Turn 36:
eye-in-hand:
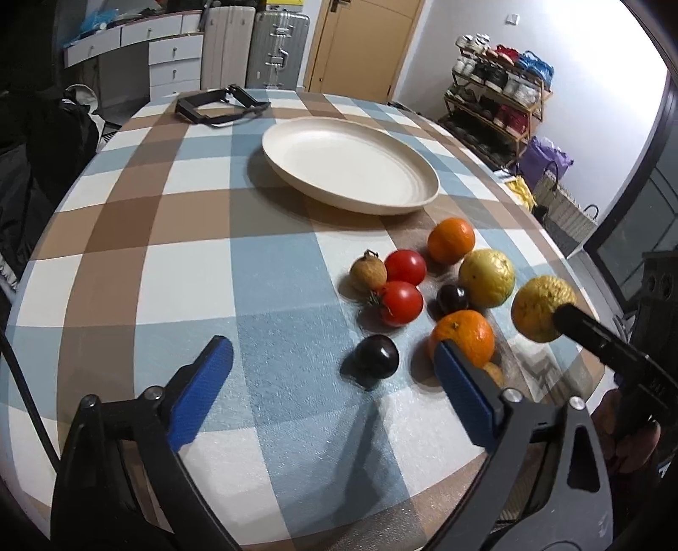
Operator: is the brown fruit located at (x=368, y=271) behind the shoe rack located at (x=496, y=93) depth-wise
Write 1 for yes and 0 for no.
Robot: 0
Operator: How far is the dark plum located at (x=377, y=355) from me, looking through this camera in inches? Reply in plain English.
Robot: That's 5.0 inches.
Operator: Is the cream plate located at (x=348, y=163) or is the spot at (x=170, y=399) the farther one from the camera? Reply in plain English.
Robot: Farther: the cream plate located at (x=348, y=163)
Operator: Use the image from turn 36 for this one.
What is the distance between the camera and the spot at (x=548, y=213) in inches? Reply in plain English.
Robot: Roughly 31.3 inches from the viewpoint.
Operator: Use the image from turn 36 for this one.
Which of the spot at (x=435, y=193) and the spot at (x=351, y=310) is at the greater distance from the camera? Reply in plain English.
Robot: That's the spot at (x=435, y=193).
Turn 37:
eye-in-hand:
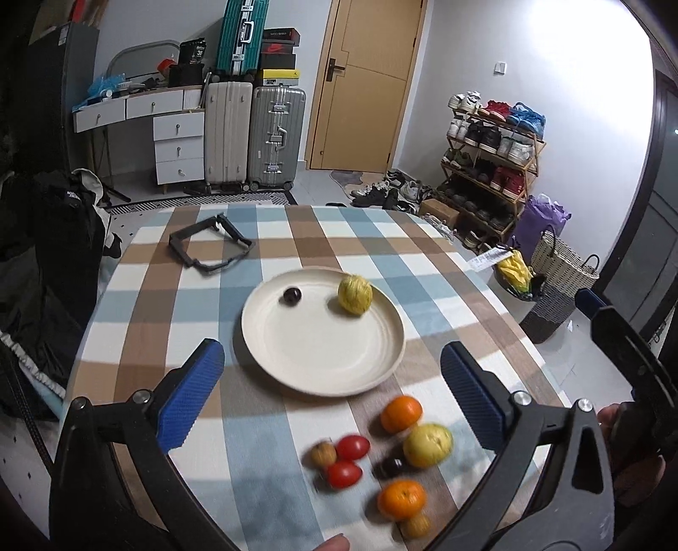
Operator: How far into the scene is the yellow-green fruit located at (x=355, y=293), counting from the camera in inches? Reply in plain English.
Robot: Maybe 13.1 inches.
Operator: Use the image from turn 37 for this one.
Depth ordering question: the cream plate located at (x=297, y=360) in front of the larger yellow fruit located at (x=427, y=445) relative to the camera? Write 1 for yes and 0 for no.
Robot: 0
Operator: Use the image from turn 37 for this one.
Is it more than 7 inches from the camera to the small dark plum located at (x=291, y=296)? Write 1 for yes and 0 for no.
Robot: 1
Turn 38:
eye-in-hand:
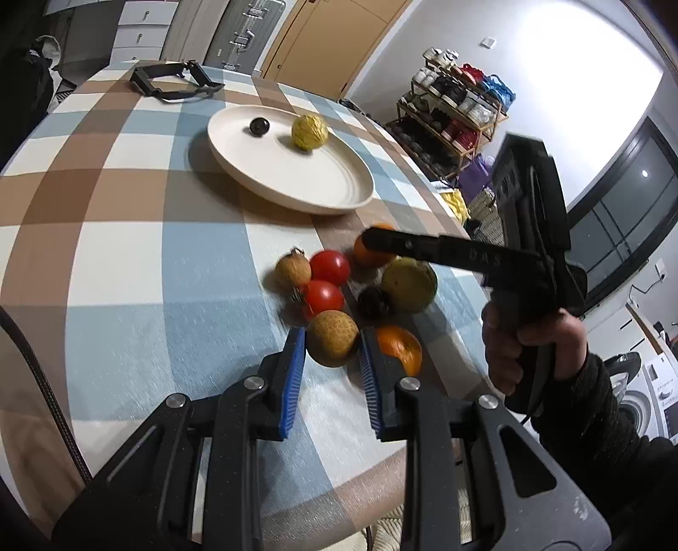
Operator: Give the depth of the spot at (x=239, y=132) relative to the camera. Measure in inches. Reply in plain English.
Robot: 10.4 inches.
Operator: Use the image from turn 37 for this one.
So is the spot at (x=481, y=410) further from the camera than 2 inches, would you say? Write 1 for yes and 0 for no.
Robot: 1
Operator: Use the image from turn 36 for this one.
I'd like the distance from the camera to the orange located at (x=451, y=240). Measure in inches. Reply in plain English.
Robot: I'd estimate 7.4 inches.
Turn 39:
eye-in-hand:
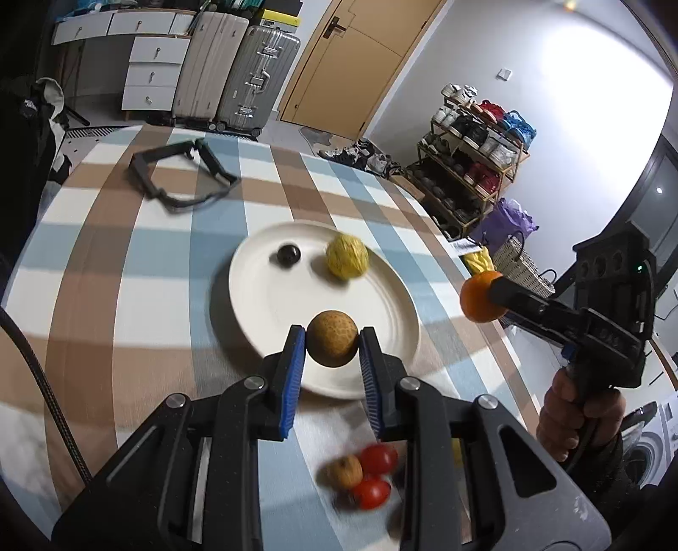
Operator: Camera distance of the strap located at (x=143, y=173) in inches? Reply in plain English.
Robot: 9.3 inches from the camera.
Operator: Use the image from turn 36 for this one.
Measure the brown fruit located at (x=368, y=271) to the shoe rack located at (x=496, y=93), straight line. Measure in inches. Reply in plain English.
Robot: They're about 68.1 inches apart.
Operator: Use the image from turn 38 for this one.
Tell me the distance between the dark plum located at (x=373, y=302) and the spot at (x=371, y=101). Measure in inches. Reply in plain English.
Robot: roughly 101.2 inches
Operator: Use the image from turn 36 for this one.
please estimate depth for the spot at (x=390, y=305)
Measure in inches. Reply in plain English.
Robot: Its depth is about 5.8 inches.
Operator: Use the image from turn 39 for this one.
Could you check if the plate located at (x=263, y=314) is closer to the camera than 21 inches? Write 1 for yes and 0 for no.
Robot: 1
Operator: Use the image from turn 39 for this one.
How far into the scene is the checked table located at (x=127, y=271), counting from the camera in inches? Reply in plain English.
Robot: Close to 7.1 inches.
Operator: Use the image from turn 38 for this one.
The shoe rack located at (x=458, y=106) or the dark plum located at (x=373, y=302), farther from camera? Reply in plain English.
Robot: Farther: the shoe rack
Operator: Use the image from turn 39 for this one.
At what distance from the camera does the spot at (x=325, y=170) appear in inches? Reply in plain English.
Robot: Its depth is about 19.6 inches.
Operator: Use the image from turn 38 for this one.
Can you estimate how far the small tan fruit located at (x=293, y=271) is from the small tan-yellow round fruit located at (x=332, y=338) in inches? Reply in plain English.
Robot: approx 2.5 inches
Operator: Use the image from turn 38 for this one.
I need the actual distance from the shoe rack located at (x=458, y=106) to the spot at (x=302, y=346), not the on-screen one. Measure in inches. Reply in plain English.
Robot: 69.7 inches
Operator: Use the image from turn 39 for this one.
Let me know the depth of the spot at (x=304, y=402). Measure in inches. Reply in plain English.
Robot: Estimated at 7.2 inches.
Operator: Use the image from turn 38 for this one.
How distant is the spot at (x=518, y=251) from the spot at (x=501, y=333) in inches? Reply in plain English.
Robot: About 2.8 inches apart.
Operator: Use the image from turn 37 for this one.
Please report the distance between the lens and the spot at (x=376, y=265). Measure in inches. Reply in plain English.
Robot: The depth is 18.2 inches.
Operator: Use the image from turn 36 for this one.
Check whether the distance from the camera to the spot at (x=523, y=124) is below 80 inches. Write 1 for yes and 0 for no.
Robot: 1
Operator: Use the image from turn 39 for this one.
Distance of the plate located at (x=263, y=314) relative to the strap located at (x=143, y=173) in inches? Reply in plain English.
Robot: Roughly 8.8 inches in a straight line.
